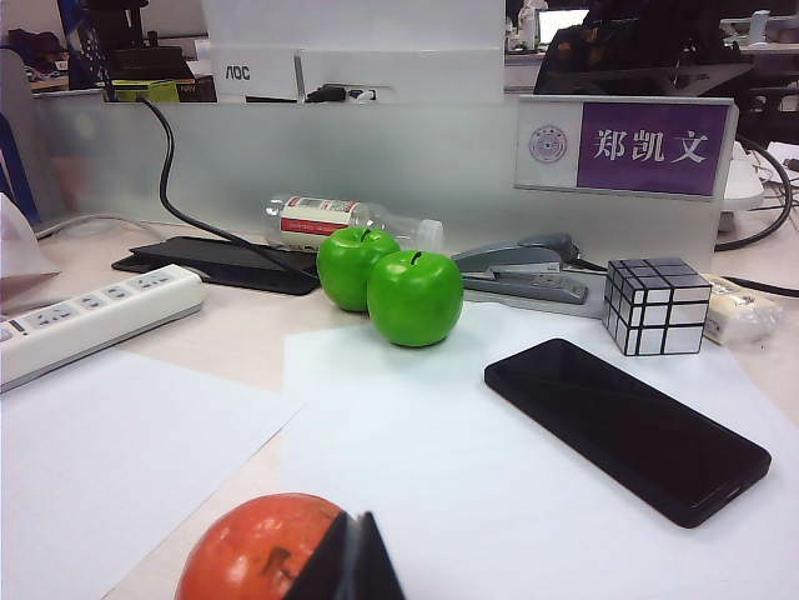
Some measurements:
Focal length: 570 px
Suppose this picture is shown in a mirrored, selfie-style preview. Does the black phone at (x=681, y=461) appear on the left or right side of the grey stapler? left
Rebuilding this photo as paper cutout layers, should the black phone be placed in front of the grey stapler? yes
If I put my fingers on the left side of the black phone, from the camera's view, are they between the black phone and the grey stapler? yes
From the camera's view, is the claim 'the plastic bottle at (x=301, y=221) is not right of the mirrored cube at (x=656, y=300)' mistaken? no
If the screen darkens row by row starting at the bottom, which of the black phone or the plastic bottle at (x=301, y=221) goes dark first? the black phone
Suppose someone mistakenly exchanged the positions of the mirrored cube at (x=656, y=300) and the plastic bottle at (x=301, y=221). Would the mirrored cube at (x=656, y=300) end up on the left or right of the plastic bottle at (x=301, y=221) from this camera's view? left
